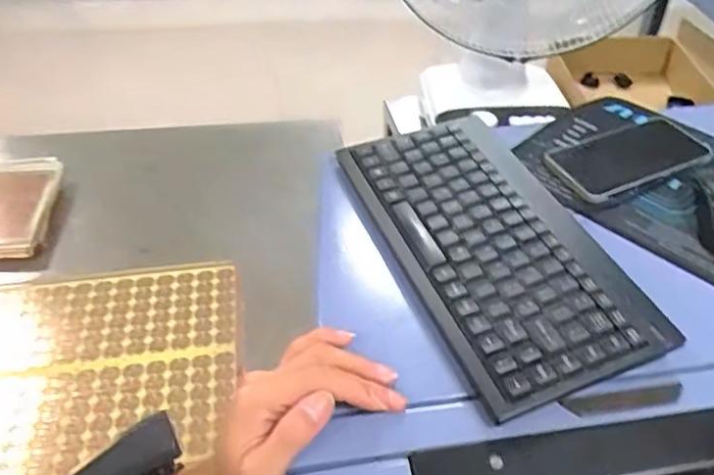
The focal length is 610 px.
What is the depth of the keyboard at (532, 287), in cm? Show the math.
Edge pixels: (438, 124), (593, 383)
Real span across the view ≈ 24.1 cm
Apparent span = √((593 - 438)² + (383 - 124)²) = 302 px
Distance from the camera = focal length · real span / apparent span = 610 · 24.1 / 302 = 48.7 cm
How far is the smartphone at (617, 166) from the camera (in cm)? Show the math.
Edge pixels: (543, 160), (711, 152)
Real span across the view ≈ 16.6 cm
Apparent span = √((711 - 543)² + (160 - 152)²) = 168 px
Distance from the camera = focal length · real span / apparent span = 610 · 16.6 / 168 = 60.3 cm
